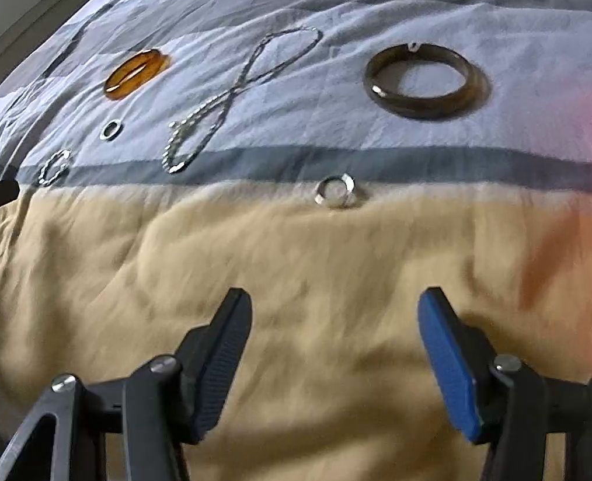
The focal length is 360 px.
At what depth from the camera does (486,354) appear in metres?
0.077

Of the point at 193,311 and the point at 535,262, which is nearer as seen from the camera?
the point at 535,262

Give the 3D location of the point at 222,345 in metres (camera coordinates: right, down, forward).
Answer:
(-0.020, 0.029, 0.094)

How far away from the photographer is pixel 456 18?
9.06 inches

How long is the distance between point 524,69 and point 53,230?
361mm

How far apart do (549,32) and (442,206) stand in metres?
0.202

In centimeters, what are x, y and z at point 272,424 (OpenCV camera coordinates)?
(-1.0, 6.9, 12.1)

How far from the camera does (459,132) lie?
0.571ft

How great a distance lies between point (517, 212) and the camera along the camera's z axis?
0.140 metres

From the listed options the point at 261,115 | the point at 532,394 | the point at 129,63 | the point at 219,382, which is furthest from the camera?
the point at 129,63

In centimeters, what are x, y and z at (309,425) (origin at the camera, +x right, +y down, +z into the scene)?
(0.3, 6.8, 11.8)

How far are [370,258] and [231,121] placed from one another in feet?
0.452

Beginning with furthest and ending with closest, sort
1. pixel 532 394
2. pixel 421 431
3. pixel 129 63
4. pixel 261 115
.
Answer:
pixel 129 63 → pixel 261 115 → pixel 421 431 → pixel 532 394

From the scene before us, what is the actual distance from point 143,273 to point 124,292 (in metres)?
0.016

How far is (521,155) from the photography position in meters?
0.156

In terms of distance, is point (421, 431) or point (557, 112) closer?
point (421, 431)

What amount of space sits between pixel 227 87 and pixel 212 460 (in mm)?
242

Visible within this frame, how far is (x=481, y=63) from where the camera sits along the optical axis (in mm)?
198

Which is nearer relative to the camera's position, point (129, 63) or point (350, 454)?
point (350, 454)

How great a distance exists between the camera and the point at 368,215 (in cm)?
16.3

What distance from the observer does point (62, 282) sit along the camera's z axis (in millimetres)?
197

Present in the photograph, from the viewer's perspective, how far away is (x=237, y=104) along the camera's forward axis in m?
0.236

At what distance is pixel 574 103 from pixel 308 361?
21.4 cm
